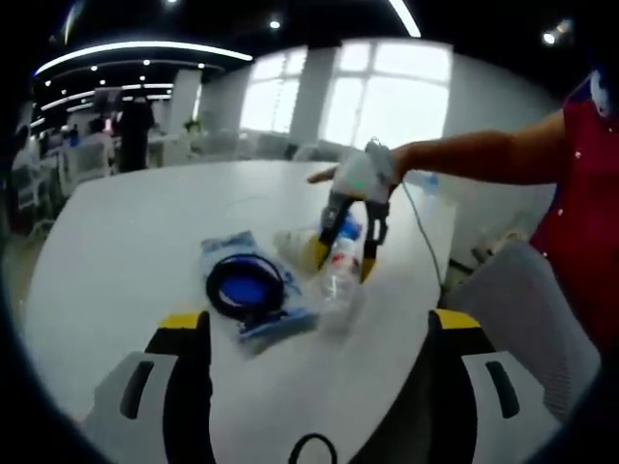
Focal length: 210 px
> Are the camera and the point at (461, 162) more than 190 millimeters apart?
yes
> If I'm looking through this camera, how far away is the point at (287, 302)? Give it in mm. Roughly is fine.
262 millimeters
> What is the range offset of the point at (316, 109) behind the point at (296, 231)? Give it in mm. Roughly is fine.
2518 millimeters
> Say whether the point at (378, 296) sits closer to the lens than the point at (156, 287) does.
no
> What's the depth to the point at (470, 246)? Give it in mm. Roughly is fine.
1893 millimeters
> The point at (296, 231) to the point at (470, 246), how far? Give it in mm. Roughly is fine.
2385 millimeters
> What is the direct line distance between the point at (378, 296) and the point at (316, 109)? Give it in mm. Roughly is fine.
3220 millimeters
